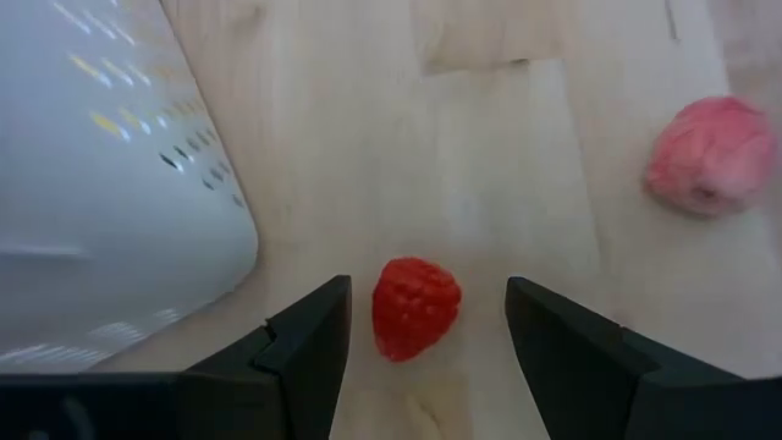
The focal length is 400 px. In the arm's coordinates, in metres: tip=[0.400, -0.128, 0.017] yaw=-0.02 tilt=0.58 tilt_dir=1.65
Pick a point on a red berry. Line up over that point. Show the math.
Red berry: pixel (417, 297)
Where the gripper would land: (430, 295)
Error right in the image ≈ -0.004 m
Error up in the image ≈ 0.000 m
Image right, in the arm's axes = (cos(yaw), sin(yaw)) = (cos(-0.02), sin(-0.02)) = (1.000, -0.020)
Image up, in the arm's axes = (-sin(yaw), cos(yaw)) = (0.020, 1.000)
Move = error right × image right + error up × image up = -0.004 × (1.000, -0.020) + 0.000 × (0.020, 1.000) = (-0.004, 0.000) m
Goal = tip + move = (0.400, -0.128) + (-0.004, 0.000) = (0.396, -0.128) m
Distance to move = √((-0.004)² + 0.000²) = 0.004 m
Lined up to begin with (within 0.02 m)? 0.004 < 0.02, so yes
